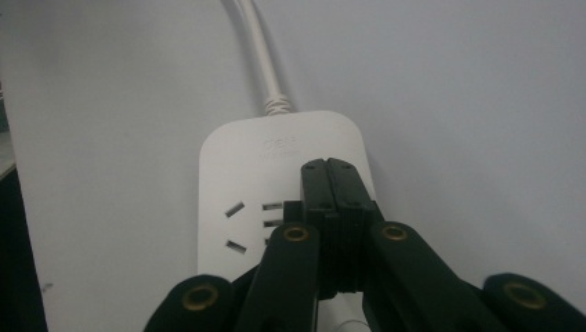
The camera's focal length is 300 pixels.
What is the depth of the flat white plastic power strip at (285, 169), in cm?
11.9
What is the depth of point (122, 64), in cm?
18.5
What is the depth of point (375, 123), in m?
0.160
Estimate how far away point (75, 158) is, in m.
0.160
